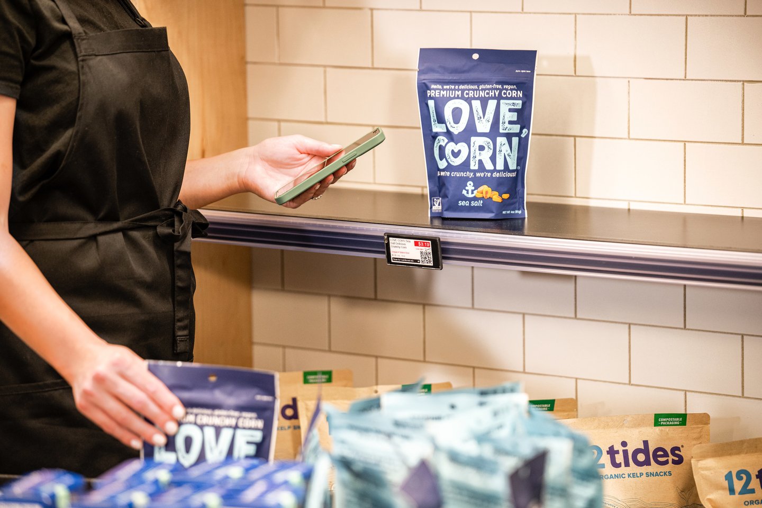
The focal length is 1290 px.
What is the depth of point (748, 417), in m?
1.66
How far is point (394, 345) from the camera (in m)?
1.85
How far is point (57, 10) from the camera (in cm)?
116.7
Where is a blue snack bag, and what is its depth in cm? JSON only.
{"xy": [477, 129], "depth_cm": 151.3}
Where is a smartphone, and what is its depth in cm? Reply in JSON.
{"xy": [329, 166], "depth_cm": 133.8}
